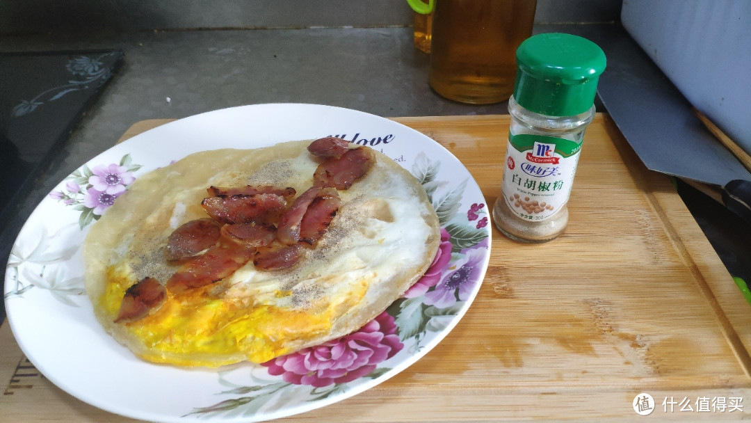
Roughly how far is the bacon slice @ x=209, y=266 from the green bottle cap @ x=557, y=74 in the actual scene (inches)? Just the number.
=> 7.3
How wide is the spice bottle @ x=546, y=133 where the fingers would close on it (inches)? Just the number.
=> 1.4
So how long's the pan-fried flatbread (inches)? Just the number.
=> 6.9
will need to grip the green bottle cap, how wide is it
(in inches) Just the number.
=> 1.7
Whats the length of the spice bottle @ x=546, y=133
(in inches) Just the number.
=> 4.0
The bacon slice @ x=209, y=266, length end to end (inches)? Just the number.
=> 1.8
